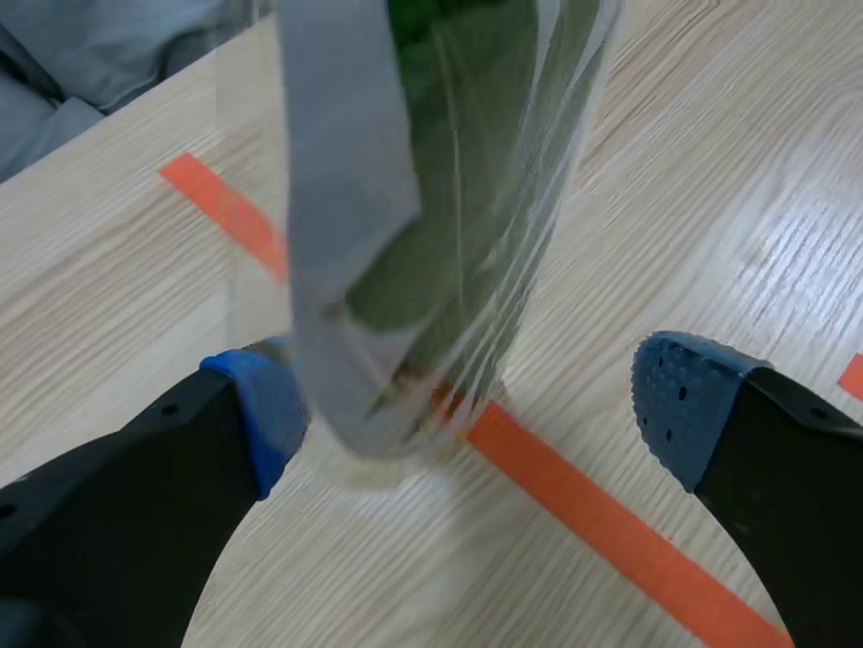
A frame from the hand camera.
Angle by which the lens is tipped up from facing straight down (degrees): 29
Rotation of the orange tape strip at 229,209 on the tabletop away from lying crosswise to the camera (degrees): 44
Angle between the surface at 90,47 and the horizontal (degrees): 70
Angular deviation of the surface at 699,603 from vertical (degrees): 90
